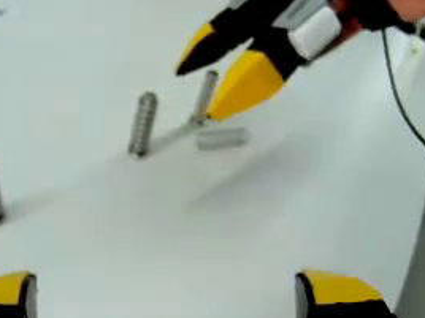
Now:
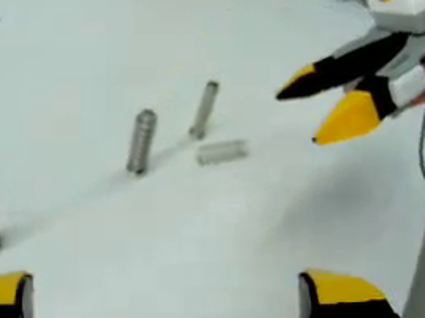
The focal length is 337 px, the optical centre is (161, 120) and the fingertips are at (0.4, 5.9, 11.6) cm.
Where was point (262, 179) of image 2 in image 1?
[262, 167]
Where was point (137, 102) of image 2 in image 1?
[138, 89]
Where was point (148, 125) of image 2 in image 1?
[149, 107]
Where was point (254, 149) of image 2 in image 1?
[253, 137]
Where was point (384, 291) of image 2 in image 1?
[381, 291]
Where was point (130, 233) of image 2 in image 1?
[132, 212]
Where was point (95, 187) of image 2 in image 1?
[98, 167]
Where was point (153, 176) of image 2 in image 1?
[154, 159]
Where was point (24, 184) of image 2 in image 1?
[28, 163]
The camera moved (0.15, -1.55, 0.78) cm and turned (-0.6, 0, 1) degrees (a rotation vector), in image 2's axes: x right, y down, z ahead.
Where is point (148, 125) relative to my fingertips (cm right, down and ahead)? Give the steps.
In image 1: (149, 107)
Lens distortion: small
Without the rotation = (149, 107) rotated by (0.6, 0, -1) degrees = (149, 104)
Disparity in y = 104 - 125 = -21 px
Pixels from centre = 104 - 120 = -16 px
Depth = (focal length * move down - pixels from centre * move ahead) / disparity = (337 * (-1.55) - (-16) * 0.78) / (-21) = (-522.35 - (-12.48)) / (-21) = -509.87 / (-21) = 24.3 cm
Right of the camera = (x - centre x) * depth / focal length = (148 - 161) * 24.3 / 337 = -0.9 cm
Down from the camera = (y - centre y) * depth / focal length = (125 - 120) * 24.3 / 337 = 0.4 cm
Offset = (right, down, depth) - fingertips = (-0.9, 0.4, 24.3) - (0.4, 5.9, 11.6) = (-1.3, -5.5, 12.7) cm
Between the fingers? no
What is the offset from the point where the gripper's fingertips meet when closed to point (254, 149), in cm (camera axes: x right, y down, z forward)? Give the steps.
In image 1: (253, 137)
Lens distortion: small
Without the rotation = (253, 137) rotated by (0.6, 0, -1) degrees = (253, 132)
Disparity in y = 132 - 149 = -17 px
Pixels from centre = 132 - 120 = 12 px
Depth = (focal length * move down - pixels from centre * move ahead) / disparity = (337 * (-1.55) - 12 * 0.78) / (-17) = (-522.35 - 9.36) / (-17) = -531.71 / (-17) = 31.3 cm
Right of the camera ~ 8.9 cm
Down from the camera ~ 2.8 cm
Offset = (right, down, depth) - fingertips = (8.9, 2.8, 31.3) - (0.4, 5.9, 11.6) = (8.5, -3.1, 19.7) cm
Between the fingers? no
